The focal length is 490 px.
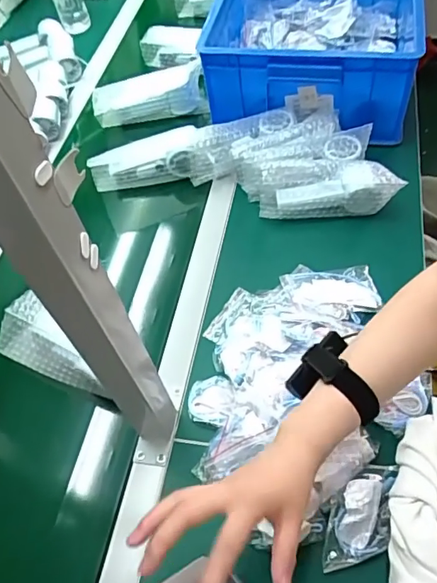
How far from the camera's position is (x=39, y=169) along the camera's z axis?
289 millimetres

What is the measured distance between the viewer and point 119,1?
1.301m

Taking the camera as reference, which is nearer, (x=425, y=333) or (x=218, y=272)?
(x=425, y=333)

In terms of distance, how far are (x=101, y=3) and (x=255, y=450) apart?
1.179 meters

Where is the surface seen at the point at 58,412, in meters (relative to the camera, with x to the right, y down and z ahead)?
(-0.300, 0.229, 0.942)

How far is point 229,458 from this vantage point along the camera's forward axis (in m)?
0.526

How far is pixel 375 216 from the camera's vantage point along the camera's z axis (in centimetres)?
73.1

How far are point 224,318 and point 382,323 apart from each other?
0.276 m

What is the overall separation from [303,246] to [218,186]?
19.2cm

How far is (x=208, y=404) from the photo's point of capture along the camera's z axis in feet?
1.942

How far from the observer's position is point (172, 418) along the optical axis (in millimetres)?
597

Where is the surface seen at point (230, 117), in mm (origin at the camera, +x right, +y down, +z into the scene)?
(21, -286, 824)

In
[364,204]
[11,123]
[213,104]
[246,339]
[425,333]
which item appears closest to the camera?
[11,123]

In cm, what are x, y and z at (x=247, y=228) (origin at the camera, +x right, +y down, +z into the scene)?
(4.6, -9.6, 75.7)

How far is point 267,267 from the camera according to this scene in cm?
73.3

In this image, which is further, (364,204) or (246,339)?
(364,204)

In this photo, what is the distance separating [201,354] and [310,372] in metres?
0.231

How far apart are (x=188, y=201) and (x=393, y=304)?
531mm

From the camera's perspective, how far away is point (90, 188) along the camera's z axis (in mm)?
835

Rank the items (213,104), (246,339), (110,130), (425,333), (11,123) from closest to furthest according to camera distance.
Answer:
(11,123) < (425,333) < (246,339) < (213,104) < (110,130)

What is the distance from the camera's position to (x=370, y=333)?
429 mm

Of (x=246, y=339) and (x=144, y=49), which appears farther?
(x=144, y=49)

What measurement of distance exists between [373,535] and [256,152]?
0.535m
